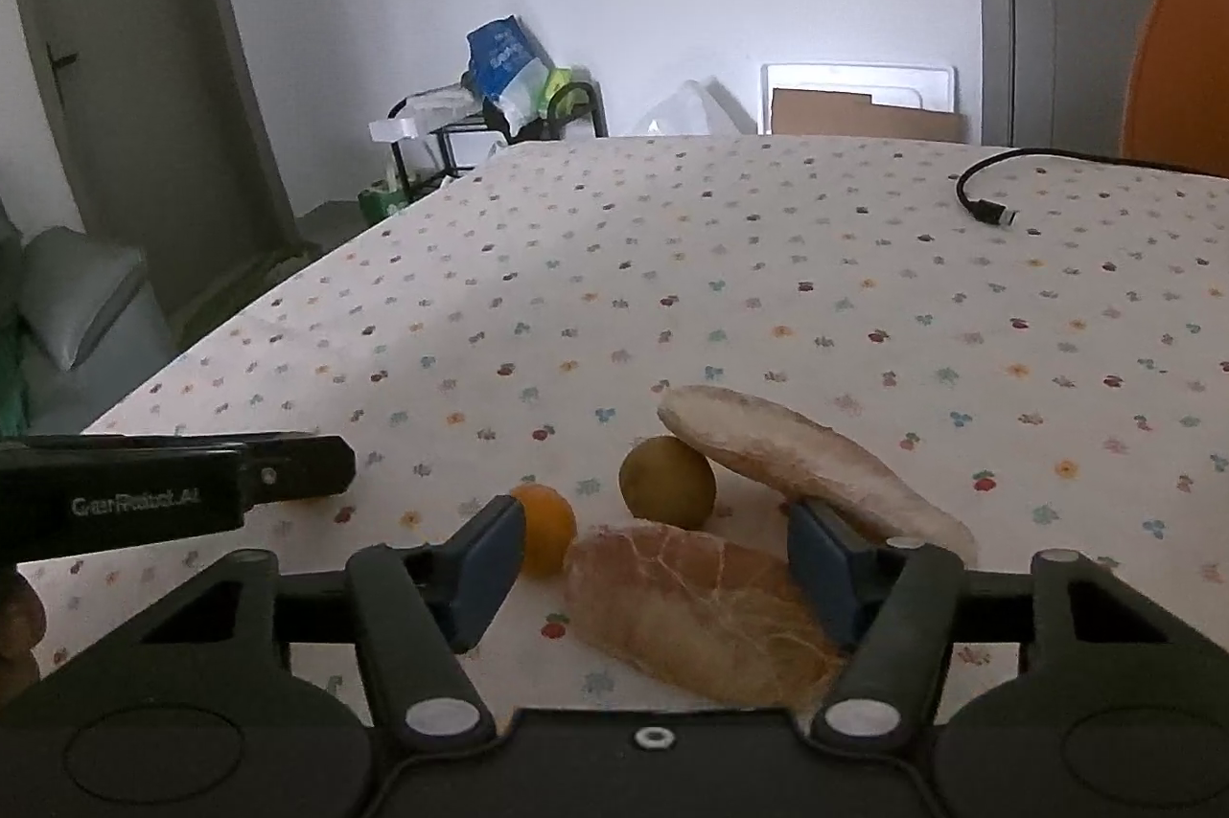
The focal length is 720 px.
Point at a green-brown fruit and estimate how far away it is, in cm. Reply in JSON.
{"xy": [668, 484], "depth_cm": 18.4}
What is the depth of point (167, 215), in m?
2.068
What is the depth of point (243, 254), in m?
2.371
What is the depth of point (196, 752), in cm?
4.4
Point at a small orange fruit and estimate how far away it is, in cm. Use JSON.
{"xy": [550, 518], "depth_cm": 18.4}
